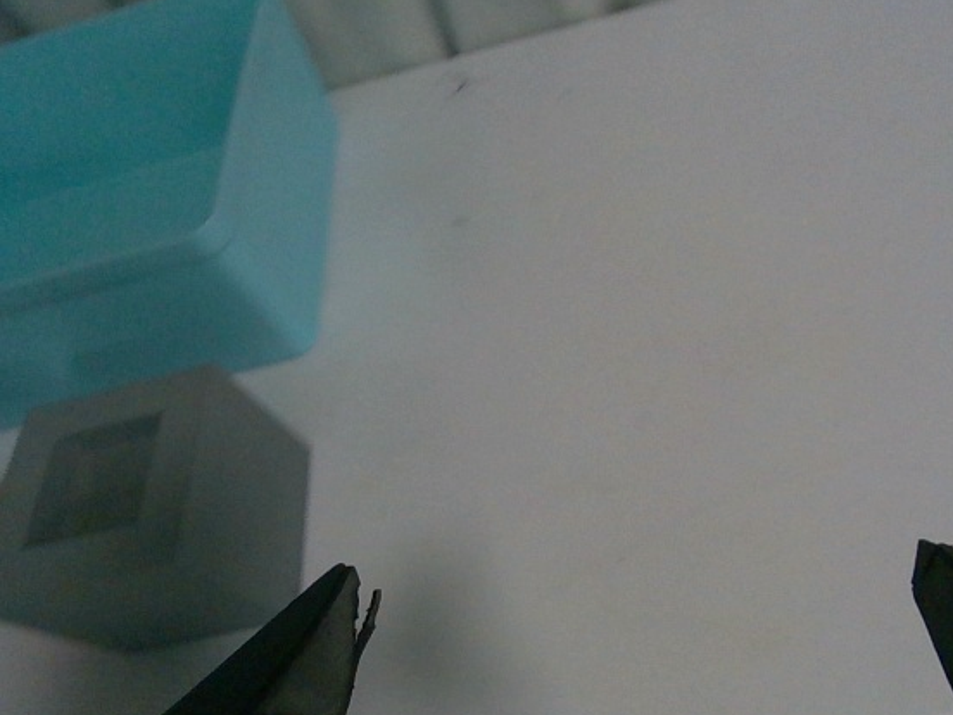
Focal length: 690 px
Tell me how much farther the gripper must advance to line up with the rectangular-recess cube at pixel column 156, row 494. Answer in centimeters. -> 12.9
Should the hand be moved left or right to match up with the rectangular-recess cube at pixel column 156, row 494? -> left
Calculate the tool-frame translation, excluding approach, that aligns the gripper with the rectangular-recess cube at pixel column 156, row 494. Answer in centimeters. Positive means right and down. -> (-15.6, 8.3)
